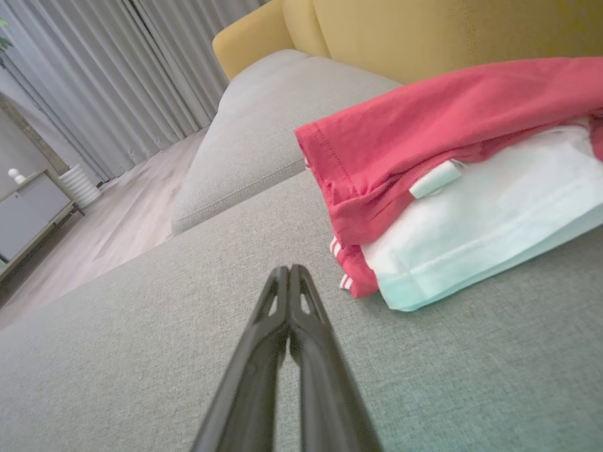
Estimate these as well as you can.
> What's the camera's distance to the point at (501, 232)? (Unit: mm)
Approximately 167 mm.
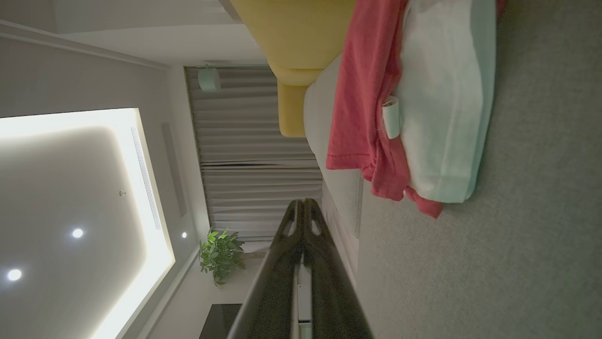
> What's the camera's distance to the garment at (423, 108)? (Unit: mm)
Approximately 159 mm.
